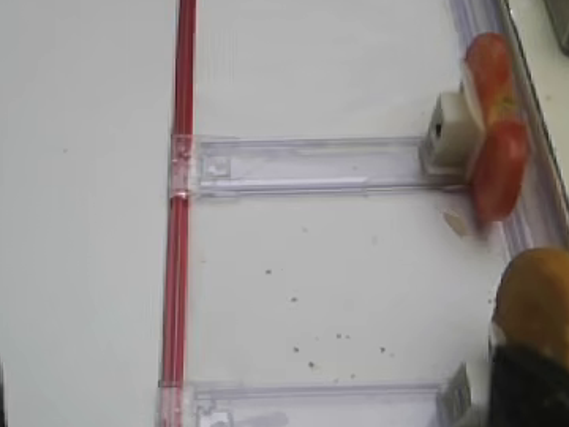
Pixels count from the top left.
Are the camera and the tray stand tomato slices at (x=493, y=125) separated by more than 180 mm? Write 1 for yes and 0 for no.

1

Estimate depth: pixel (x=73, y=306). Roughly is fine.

approx. 361 mm

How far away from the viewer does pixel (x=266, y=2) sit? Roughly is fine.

approx. 479 mm

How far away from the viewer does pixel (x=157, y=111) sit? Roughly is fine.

approx. 430 mm

